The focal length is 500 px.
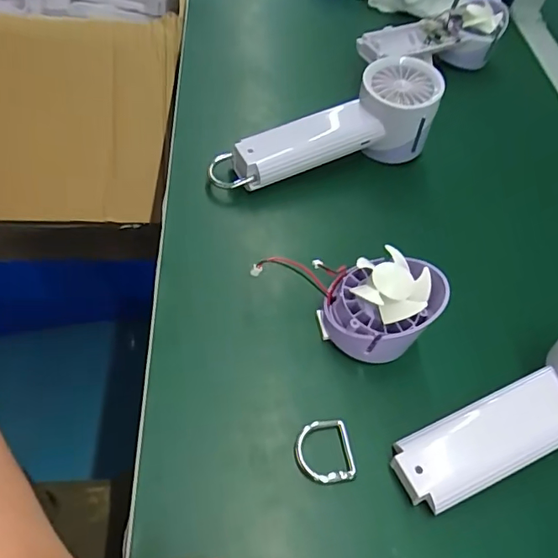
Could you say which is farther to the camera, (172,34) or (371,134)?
(172,34)

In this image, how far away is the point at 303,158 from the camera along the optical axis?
38.9 cm

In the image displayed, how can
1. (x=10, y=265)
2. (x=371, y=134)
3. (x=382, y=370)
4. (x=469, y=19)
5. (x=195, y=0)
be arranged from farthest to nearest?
(x=10, y=265) → (x=195, y=0) → (x=469, y=19) → (x=371, y=134) → (x=382, y=370)

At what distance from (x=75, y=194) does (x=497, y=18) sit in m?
0.547

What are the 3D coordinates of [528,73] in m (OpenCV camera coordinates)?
(0.261, -0.215, 0.524)

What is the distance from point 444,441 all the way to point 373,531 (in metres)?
0.061

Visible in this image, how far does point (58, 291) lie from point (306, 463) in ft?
2.246

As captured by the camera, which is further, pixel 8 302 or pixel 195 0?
pixel 8 302

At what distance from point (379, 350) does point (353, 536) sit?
103 mm

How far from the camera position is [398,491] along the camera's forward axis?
0.274 meters

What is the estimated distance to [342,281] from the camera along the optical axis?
0.311 meters

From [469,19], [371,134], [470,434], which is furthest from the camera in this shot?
[469,19]

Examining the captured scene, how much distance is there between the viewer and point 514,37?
0.518m

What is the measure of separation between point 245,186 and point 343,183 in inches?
3.23

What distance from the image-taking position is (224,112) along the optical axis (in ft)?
1.947

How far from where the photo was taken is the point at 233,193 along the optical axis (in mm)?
379

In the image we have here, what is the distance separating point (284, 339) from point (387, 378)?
7.0 centimetres

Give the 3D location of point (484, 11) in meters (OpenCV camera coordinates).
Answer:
(0.209, -0.272, 0.509)

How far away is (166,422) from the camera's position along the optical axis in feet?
0.969

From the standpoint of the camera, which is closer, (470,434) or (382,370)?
(470,434)

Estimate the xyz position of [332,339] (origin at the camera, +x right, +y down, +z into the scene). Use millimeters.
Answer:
(34, 38, 320)

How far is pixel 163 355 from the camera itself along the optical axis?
322 millimetres

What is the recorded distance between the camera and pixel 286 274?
34.7cm
